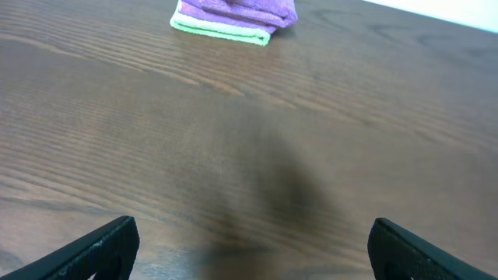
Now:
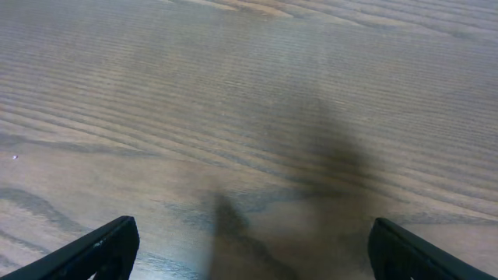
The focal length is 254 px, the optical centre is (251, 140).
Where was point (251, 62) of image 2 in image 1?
[208, 134]
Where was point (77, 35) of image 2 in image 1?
[54, 95]
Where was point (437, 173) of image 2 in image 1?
[339, 234]
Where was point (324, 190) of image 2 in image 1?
[256, 247]
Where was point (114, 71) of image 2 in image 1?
[88, 133]
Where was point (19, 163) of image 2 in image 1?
out of view
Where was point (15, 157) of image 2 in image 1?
out of view
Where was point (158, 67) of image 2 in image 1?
[128, 133]
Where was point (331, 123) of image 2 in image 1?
[266, 191]
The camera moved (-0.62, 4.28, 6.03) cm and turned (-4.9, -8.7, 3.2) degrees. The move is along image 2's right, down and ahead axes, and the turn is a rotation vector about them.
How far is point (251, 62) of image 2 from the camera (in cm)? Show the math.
In image 1: (208, 134)
Lens distortion: small
With the camera's turn undone = (208, 134) rotated by (4.9, 8.7, -3.2) degrees = (246, 114)
Parallax in y = 114 - 62 = 52 px
Pixels from centre = 114 - 140 = -26 px
Depth = (focal length × move down - pixels from centre × move ahead) / parallax = (254 × 4.28 - (-26) × 6.03) / 52 = (1087.12 - (-156.78)) / 52 = 1243.9 / 52 = 23.9 cm
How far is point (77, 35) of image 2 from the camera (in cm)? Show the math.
In image 1: (54, 95)
Lens distortion: small
With the camera's turn undone = (54, 95) rotated by (4.9, 8.7, -3.2) degrees = (105, 87)
Parallax in y = 87 - 35 = 52 px
Pixels from centre = 87 - 140 = -53 px
Depth = (focal length × move down - pixels from centre × move ahead) / parallax = (254 × 4.28 - (-53) × 6.03) / 52 = (1087.12 - (-319.59)) / 52 = 1406.71 / 52 = 27.1 cm
